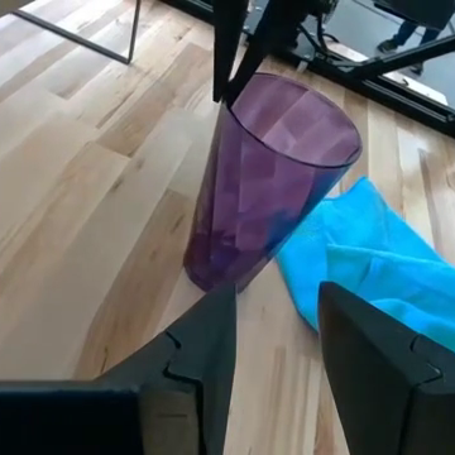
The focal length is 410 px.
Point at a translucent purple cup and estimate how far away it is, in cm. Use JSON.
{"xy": [307, 137], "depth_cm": 28.3}
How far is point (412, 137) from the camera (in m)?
0.67
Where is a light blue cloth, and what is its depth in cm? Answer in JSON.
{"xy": [354, 247], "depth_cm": 41.8}
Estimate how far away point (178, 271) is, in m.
0.34
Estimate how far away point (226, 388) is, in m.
0.09
